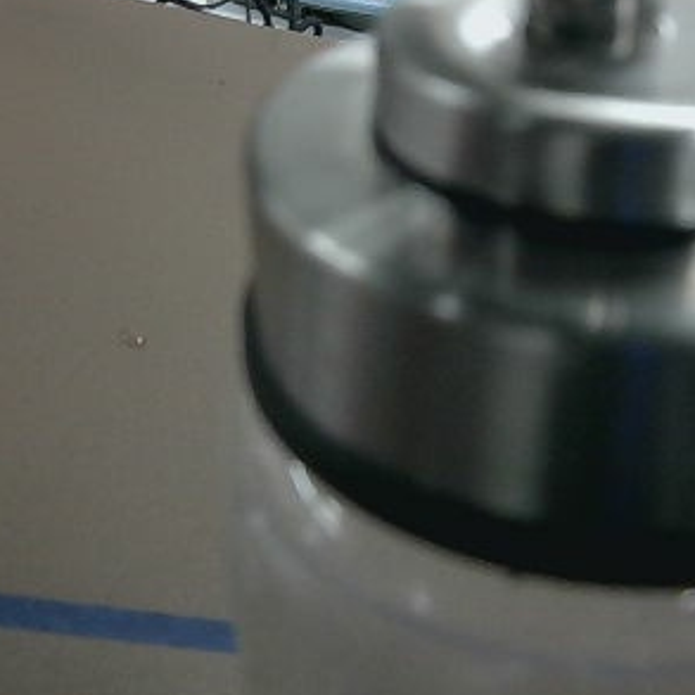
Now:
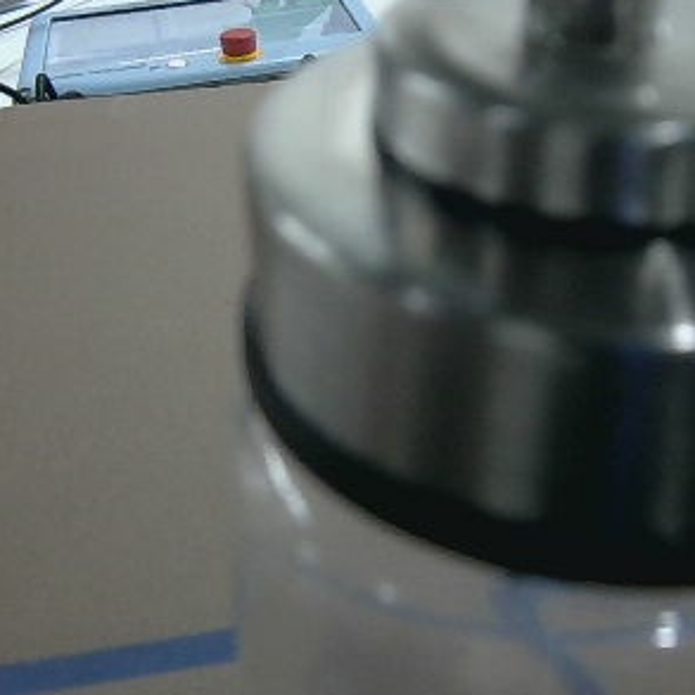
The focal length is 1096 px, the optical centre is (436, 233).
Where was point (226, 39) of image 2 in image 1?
out of view
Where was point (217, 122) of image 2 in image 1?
hidden
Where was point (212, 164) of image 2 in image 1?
hidden
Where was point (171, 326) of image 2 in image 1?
hidden
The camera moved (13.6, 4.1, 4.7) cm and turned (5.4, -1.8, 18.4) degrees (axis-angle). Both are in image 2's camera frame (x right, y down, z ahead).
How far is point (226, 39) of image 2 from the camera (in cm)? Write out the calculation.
Match in image 1: out of view, so can't triangulate
Estimated depth ≈ 86.7 cm
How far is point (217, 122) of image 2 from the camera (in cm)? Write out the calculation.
Match in image 1: hidden, so can't triangulate
Estimated depth ≈ 56.4 cm
